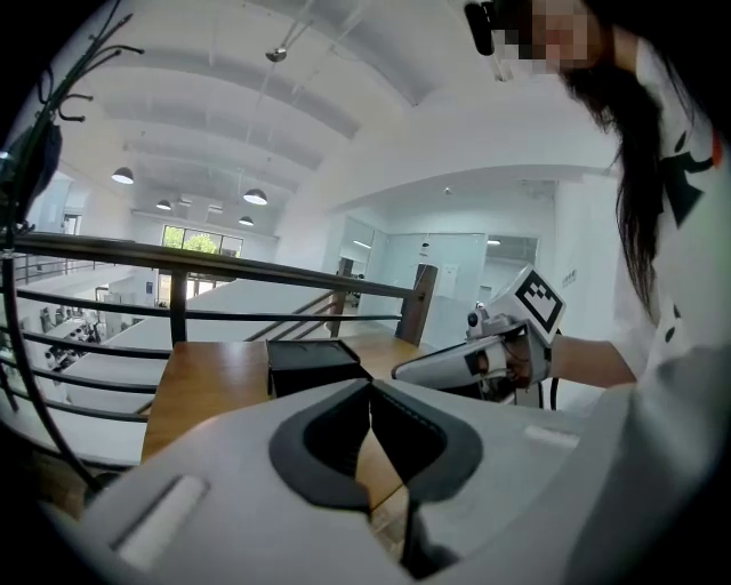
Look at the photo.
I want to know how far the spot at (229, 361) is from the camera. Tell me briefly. The camera sees the spot at (229, 361) at a depth of 0.40 m.
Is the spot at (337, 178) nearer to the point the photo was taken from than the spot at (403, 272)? yep
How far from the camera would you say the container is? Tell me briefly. The container appears at a camera distance of 0.40 m.
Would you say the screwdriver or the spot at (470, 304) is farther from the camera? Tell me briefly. I don't see any screwdriver in this image.
